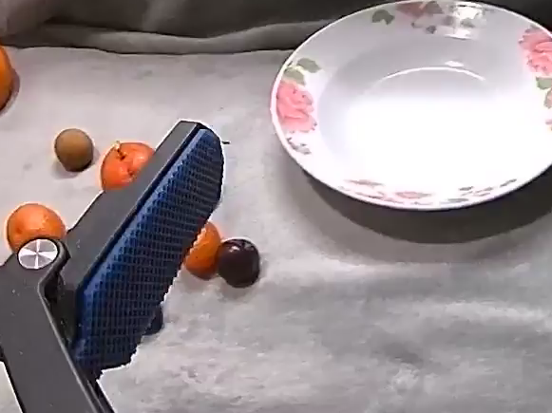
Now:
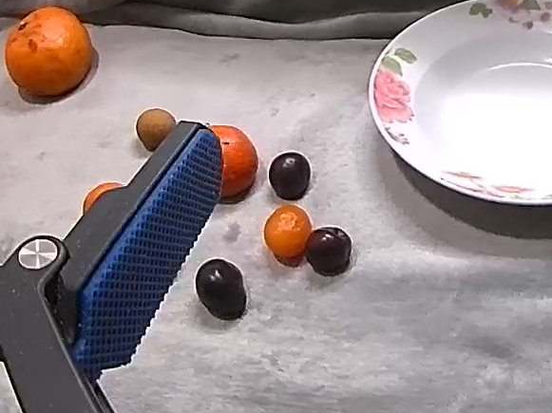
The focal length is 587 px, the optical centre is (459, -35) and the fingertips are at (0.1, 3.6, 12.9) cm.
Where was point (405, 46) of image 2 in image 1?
[308, 56]
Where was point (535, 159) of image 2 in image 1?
[436, 164]
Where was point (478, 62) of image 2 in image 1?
[380, 68]
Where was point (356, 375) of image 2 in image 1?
[271, 385]
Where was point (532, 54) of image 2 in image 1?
[434, 58]
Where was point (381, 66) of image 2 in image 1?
[284, 77]
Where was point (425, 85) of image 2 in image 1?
[328, 94]
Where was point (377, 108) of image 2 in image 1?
[280, 119]
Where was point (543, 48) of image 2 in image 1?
[446, 52]
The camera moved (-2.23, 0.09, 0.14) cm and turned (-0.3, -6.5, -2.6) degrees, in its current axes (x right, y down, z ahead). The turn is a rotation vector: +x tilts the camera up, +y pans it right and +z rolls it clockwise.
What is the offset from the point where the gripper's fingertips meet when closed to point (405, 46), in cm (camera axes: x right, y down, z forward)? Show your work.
In image 1: (308, 56)
Lens distortion: too large to triangulate
Estimated depth: about 36.5 cm
Right of the camera = (x - centre x) * depth / focal length = (405 - 459) * 36.5 / 587 = -3.4 cm
Down from the camera = (y - centre y) * depth / focal length = (46 - (-35)) * 36.5 / 587 = 5.0 cm
From the fingertips = (right, down, depth) - fingertips = (-3.4, 5.0, 36.5) - (0.1, 3.6, 12.9) = (-3.5, 1.4, 23.6) cm
Is that point where the fingertips would close? no
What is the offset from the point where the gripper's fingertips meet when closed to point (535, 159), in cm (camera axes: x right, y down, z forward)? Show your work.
In image 1: (436, 164)
Lens distortion: too large to triangulate
Estimated depth: about 30.7 cm
Right of the camera: about 4.1 cm
Down from the camera: about 10.6 cm
From the fingertips = (right, down, depth) - fingertips = (4.1, 10.6, 30.7) - (0.1, 3.6, 12.9) = (4.0, 7.0, 17.8) cm
Is that point where the fingertips would close? no
